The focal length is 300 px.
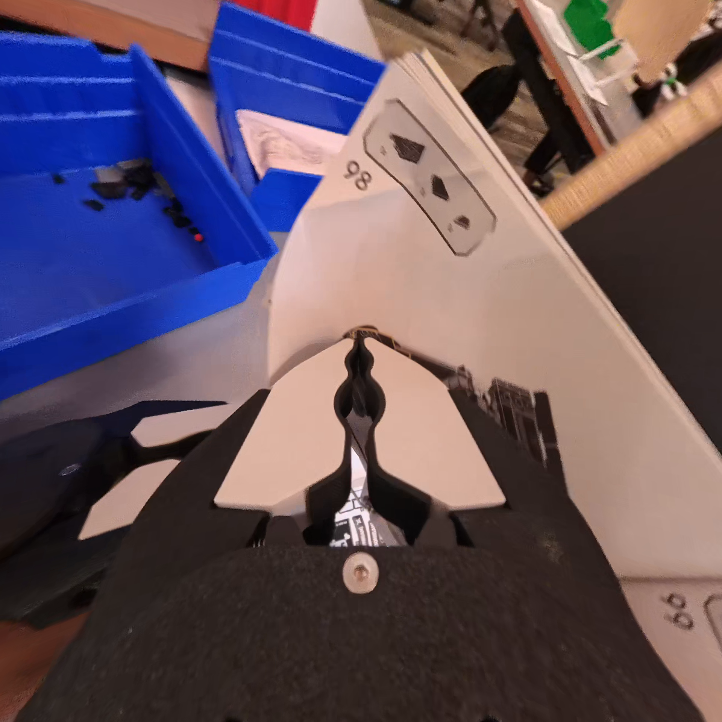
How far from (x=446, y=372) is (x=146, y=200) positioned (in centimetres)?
37.5

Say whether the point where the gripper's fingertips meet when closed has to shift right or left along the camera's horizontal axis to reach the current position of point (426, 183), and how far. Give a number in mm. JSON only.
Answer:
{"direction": "right", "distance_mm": 20}

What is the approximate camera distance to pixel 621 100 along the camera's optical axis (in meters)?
1.434

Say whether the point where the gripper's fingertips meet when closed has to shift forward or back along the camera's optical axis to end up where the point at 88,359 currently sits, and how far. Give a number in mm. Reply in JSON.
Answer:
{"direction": "forward", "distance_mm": 97}

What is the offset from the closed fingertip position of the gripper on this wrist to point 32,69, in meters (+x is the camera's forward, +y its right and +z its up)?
(0.085, -0.248, 0.212)

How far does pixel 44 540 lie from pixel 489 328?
0.157 meters

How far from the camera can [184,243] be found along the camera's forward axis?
32.4cm

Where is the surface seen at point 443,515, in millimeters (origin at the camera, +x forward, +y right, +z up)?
(62, 17, -32)

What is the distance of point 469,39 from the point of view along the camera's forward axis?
106.41 inches

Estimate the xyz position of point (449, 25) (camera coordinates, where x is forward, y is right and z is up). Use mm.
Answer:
(2596, 762, 2879)

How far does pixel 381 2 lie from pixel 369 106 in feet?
10.797

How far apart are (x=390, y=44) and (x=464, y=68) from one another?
817mm

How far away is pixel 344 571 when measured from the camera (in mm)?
50

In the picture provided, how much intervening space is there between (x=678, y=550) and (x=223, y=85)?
1.702ft

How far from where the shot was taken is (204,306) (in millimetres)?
275

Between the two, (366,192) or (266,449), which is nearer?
(266,449)

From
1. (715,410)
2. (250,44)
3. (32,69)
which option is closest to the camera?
(715,410)

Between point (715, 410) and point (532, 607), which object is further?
point (715, 410)

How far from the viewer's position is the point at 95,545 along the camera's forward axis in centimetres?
9.4

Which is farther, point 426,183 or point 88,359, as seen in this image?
point 88,359

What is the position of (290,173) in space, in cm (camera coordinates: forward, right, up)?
(28.5, -6.6, 17.7)

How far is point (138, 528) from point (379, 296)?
94 millimetres

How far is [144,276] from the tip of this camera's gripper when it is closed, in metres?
0.270

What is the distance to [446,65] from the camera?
7.699ft

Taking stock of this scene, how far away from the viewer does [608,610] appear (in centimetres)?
4.9

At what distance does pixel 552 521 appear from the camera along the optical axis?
2.39 inches

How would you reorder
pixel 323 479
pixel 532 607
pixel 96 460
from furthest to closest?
pixel 96 460 → pixel 323 479 → pixel 532 607
